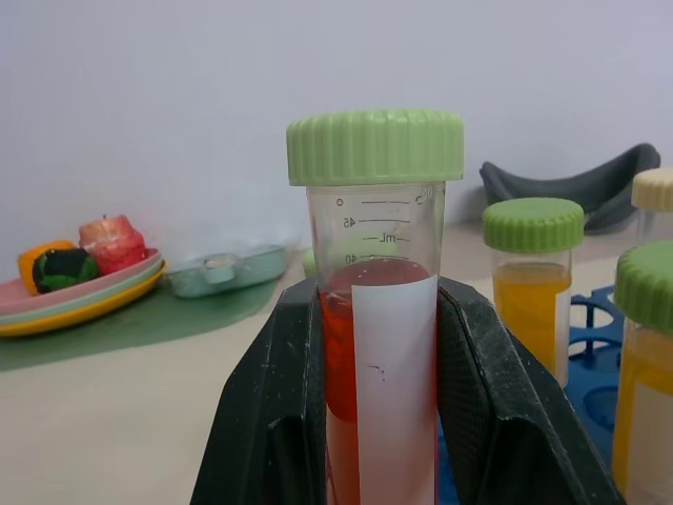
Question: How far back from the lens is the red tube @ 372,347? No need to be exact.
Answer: ~0.08 metres.

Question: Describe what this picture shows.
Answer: A black gripper holds a clear, green-capped tube of red liquid above a pale table, with similar tubes of yellow-orange liquid on the right and stacked colourful plates holding toy-like food on the left.

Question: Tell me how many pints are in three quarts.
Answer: Six pints

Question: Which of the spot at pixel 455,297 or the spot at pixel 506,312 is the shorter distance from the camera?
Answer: The spot at pixel 455,297.

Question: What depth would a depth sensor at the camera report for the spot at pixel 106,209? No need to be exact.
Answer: ~0.56 metres.

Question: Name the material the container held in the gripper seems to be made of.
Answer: Clear plastic

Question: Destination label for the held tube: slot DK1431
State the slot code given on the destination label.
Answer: The destination slot is DK1431.

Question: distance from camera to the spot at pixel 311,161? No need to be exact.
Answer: ~0.07 metres.

